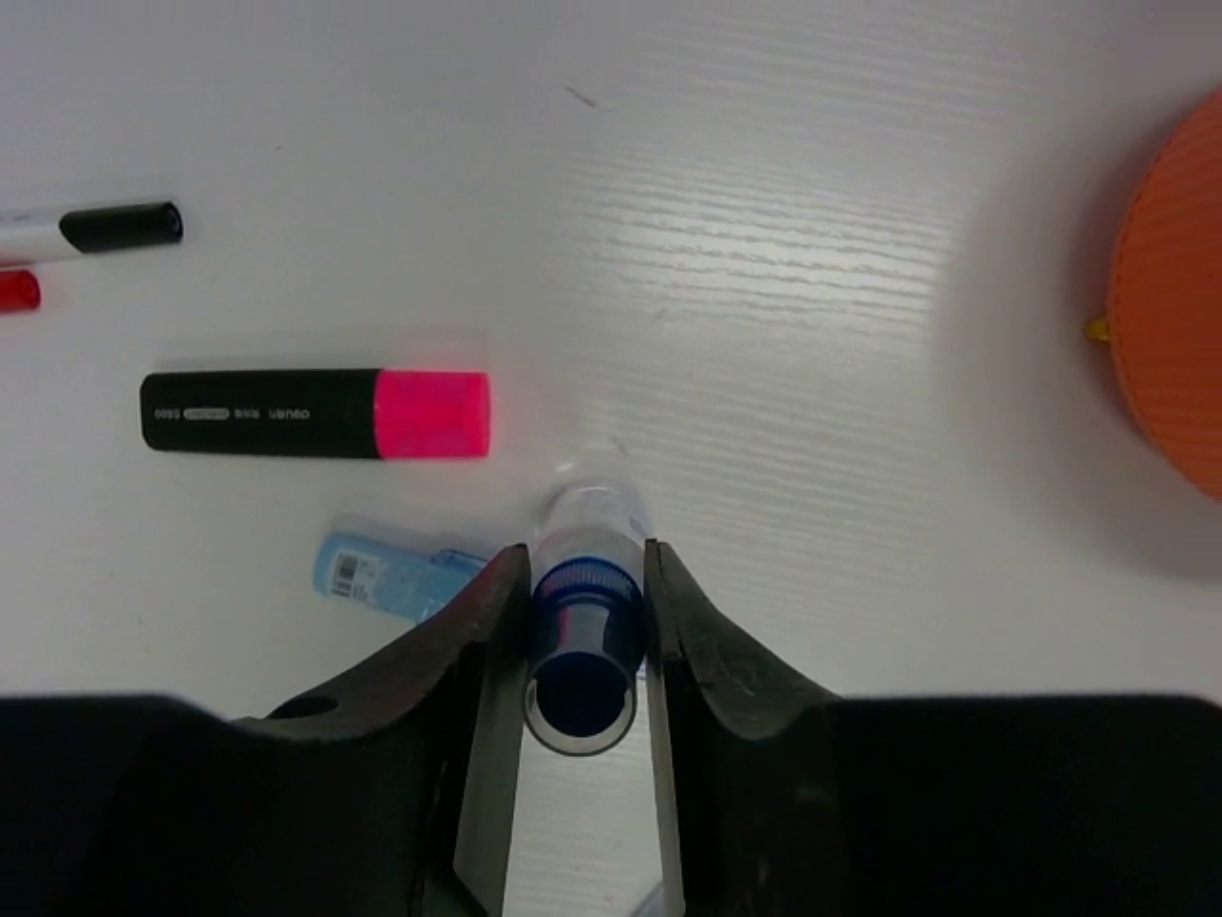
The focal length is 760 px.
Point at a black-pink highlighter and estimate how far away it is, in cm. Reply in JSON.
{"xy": [316, 413], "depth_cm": 22.2}
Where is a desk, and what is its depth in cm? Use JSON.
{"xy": [802, 230], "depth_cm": 23.6}
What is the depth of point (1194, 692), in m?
0.255
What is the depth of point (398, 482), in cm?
24.0
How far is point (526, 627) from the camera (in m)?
0.128
